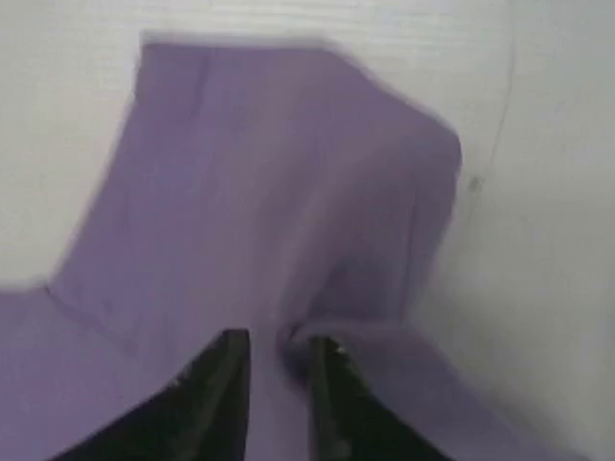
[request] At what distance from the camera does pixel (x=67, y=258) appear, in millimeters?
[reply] Approximately 278 mm.
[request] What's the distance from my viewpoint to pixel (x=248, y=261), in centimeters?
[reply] Approximately 26.5 cm.
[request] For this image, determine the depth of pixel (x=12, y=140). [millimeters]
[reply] Approximately 275 mm.
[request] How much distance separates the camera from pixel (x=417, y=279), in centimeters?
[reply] Approximately 26.8 cm.
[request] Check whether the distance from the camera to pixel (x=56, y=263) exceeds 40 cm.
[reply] Nope.
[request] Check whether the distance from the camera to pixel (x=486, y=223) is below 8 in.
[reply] Nope.
